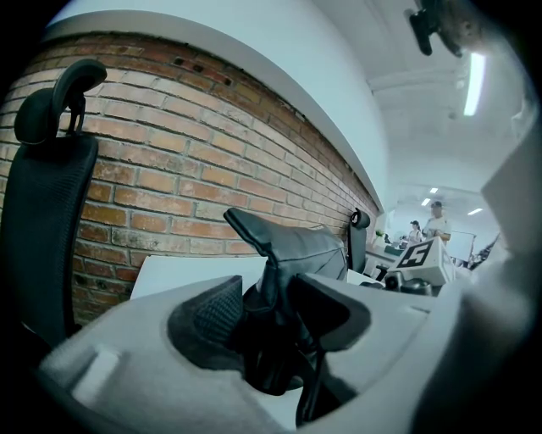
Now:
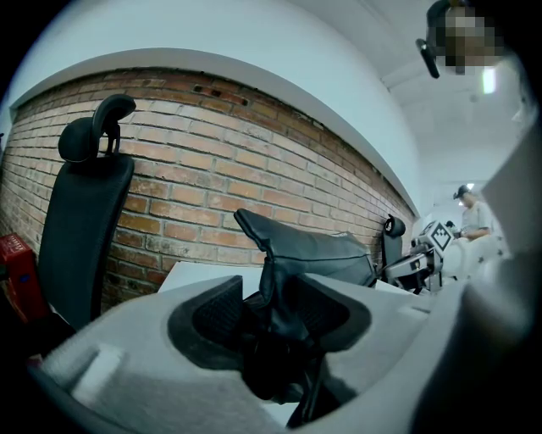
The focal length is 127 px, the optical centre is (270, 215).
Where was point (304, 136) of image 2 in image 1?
[285, 126]
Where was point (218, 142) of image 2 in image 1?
[193, 122]
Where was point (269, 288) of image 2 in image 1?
[273, 293]
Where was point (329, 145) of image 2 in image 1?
[307, 137]
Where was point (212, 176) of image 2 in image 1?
[185, 160]
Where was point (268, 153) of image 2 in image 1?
[247, 139]
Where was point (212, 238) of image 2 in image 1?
[183, 229]
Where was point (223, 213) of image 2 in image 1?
[196, 201]
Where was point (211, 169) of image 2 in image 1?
[184, 152]
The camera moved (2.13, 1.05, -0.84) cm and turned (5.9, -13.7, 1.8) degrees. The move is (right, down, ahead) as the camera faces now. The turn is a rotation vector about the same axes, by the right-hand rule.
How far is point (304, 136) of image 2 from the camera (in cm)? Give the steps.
Same point in image 1: (285, 126)
Lens distortion: too large to triangulate
Depth by eye ≈ 52.1 cm
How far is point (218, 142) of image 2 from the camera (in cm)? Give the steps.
Same point in image 1: (193, 122)
Lens distortion: too large to triangulate
Depth by eye ≈ 38.7 cm
